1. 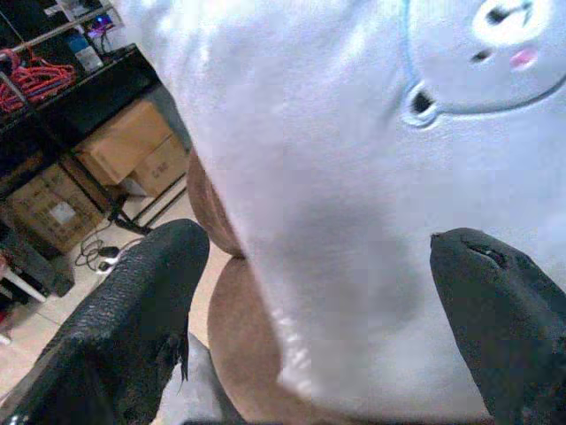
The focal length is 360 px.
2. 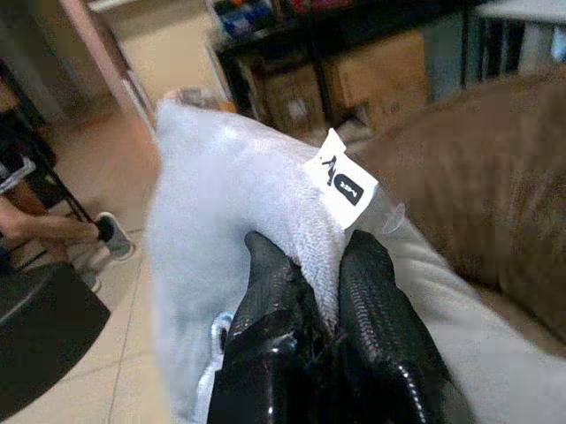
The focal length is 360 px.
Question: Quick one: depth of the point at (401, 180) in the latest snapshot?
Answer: 24 inches

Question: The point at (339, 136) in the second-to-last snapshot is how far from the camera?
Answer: 7 inches

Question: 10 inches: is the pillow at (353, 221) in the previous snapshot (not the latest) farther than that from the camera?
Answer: nope

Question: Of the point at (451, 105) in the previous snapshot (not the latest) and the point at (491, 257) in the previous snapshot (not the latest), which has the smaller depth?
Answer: the point at (491, 257) in the previous snapshot (not the latest)

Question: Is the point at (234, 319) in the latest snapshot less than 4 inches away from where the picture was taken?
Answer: yep

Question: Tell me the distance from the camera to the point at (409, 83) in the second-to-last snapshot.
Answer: 6 inches

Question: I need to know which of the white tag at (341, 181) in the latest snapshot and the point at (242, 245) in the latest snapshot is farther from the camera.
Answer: the point at (242, 245) in the latest snapshot

